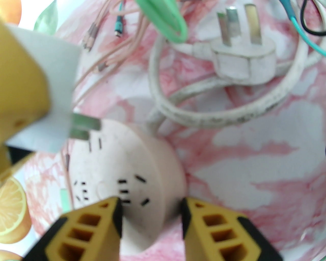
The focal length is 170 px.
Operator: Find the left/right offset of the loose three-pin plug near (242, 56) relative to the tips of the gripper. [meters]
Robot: right 0.035 m
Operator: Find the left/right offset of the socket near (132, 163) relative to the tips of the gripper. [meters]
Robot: left 0.014 m
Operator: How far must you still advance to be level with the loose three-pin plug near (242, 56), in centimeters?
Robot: 0.9 cm
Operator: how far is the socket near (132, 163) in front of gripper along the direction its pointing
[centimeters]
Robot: 1.6 cm
